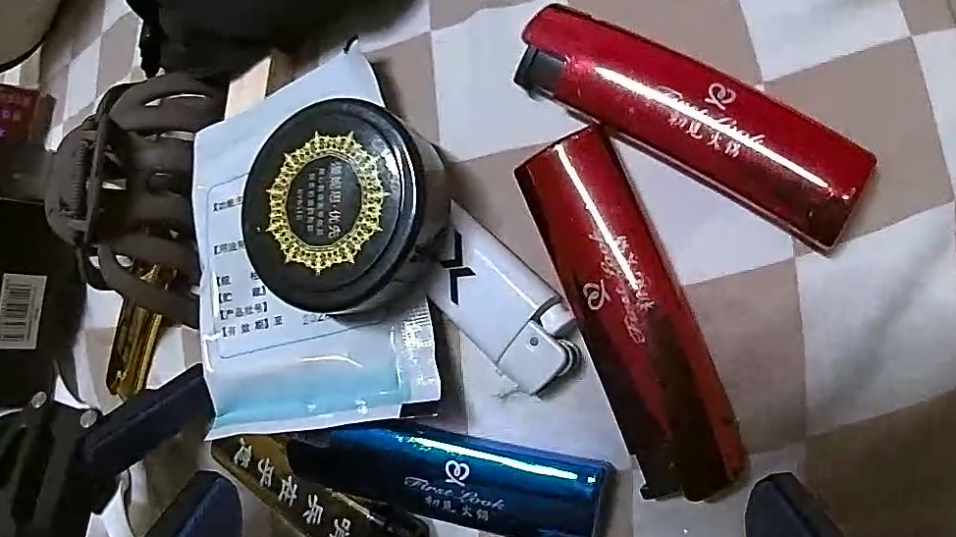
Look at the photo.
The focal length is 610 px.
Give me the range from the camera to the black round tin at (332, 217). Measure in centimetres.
approximately 12.7 centimetres

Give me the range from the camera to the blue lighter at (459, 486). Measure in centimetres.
approximately 13.4 centimetres

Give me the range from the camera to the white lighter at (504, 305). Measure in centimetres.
approximately 13.3 centimetres

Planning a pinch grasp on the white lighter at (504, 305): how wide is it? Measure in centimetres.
approximately 2.1 centimetres

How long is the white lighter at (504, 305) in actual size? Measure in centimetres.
approximately 3.7 centimetres

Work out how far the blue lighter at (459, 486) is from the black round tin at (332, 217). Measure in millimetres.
approximately 66 millimetres

